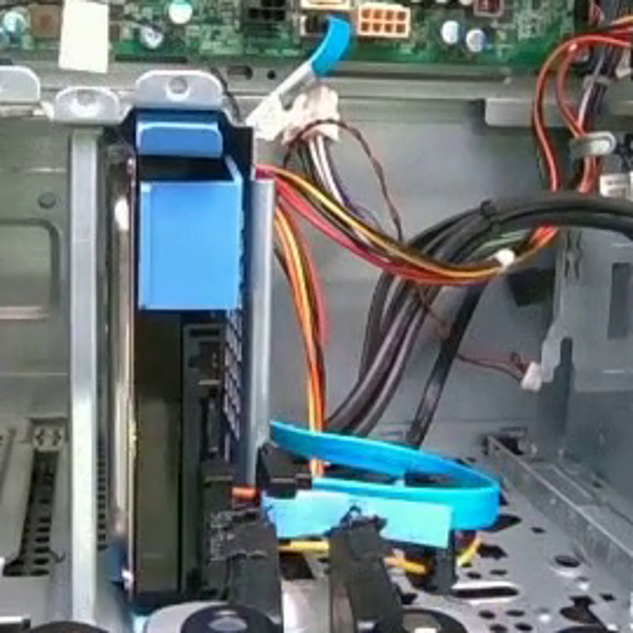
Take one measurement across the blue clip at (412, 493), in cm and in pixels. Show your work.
Real size ≈ 3.9 cm
Edges: (312, 483), (499, 503)
Apparent size = √((499 − 312)² + (503 − 483)²) = 188 px
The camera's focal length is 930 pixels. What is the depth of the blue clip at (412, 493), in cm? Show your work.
Depth = focal length × real size / apparent size = 930 × 3.9 / 188 = 19.3 cm
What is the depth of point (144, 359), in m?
0.197
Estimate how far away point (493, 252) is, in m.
0.318
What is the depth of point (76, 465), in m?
0.195
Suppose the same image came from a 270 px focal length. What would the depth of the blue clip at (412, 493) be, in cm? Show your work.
Depth = focal length × real size / apparent size = 270 × 3.9 / 188 = 5.6 cm
